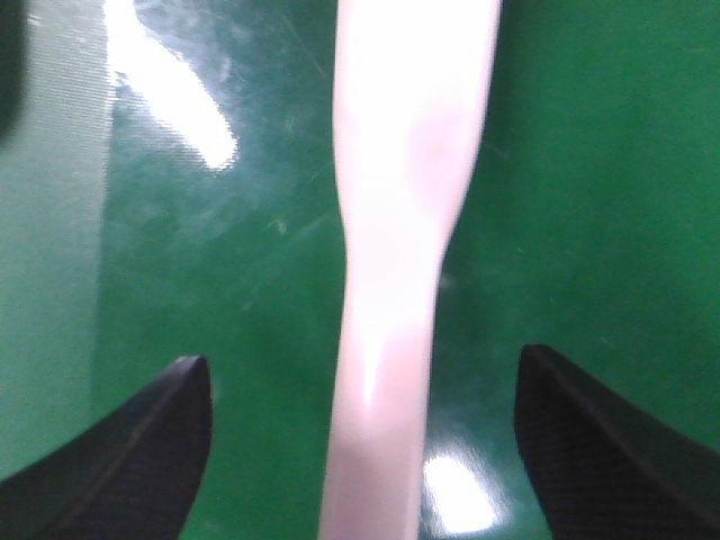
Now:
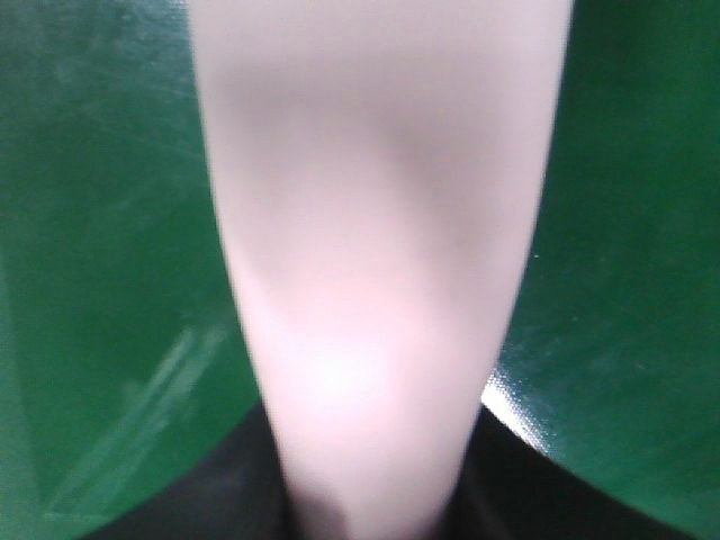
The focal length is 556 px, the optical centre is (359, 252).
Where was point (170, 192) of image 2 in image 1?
[237, 210]
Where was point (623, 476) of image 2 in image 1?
hidden
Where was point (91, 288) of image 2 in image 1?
[163, 292]
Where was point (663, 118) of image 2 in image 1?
[597, 149]
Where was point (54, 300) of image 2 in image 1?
[129, 304]
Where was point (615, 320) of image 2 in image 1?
[580, 306]
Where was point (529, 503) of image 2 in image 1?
on the gripper
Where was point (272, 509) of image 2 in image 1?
on the gripper
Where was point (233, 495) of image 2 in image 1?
on the gripper
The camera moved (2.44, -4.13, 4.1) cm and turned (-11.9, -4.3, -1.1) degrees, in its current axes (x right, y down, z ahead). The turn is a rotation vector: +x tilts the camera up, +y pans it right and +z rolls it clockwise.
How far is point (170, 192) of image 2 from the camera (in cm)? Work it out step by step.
Match in image 1: (237, 210)
Lens distortion: small
Corrected for the turn = (237, 210) rotated by (11.9, 4.3, 1.1) degrees = (278, 90)
Parallax in x = 278 - 170 = 108 px
Pixels from centre = 278 - 359 = -81 px
Depth = (focal length * move right - pixels from centre * move ahead) / parallax = (556 * 2.44 - (-81) * 4.1) / 108 = (1356.64 - (-332.1)) / 108 = 1688.74 / 108 = 15.6 cm
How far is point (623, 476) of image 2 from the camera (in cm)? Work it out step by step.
Match in image 1: hidden, so can't triangulate
Depth by eye ~ 18.6 cm
